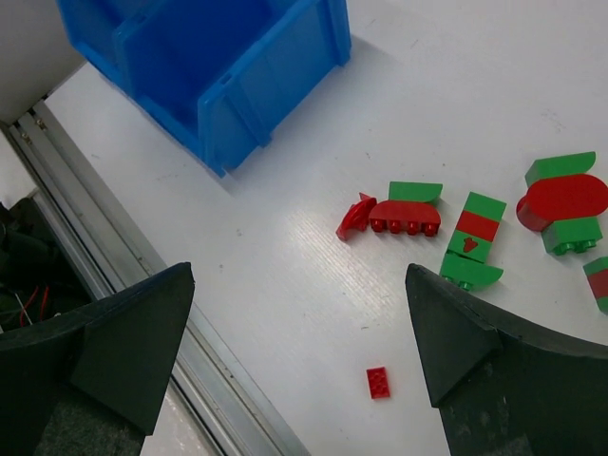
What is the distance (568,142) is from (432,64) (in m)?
0.163

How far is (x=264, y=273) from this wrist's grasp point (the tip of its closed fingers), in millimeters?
237

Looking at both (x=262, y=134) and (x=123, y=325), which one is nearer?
(x=123, y=325)

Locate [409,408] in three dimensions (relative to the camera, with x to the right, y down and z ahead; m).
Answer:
(0.082, 0.154, 0.311)

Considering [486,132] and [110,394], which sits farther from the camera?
[486,132]

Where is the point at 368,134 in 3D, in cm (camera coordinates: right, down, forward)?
(6.1, -9.9, 40.6)

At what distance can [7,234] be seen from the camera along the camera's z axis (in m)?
0.383

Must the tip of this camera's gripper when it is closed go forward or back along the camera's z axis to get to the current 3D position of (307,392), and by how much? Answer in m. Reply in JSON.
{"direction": "forward", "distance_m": 0.185}

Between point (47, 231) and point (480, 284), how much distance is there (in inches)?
19.23

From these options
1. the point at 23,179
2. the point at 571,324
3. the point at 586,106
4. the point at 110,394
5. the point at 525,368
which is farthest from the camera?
the point at 23,179

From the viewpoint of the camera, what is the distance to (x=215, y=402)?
356 millimetres

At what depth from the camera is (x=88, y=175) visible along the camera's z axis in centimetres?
48.8

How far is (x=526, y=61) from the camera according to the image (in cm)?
39.2

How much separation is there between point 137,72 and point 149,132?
0.292 ft

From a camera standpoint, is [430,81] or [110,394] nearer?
[110,394]

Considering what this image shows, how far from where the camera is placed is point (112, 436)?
0.301 feet

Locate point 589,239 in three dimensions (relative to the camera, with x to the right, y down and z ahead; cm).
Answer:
(22.2, 1.2, 29.6)

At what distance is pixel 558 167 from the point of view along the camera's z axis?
1.043 ft

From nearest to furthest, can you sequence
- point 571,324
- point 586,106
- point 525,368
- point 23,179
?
point 525,368
point 571,324
point 586,106
point 23,179

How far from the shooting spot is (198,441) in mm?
337

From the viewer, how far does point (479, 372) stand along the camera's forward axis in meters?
0.084

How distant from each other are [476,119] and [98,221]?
1.497ft

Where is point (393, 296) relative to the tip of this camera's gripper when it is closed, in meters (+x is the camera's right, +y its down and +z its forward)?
(0.081, 0.047, 0.195)

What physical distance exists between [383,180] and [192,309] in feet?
0.786

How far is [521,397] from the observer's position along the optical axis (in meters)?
0.067

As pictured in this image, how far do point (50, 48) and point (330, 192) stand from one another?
0.500m

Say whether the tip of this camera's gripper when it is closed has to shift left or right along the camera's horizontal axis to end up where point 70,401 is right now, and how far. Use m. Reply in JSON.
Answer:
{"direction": "left", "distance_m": 0.044}
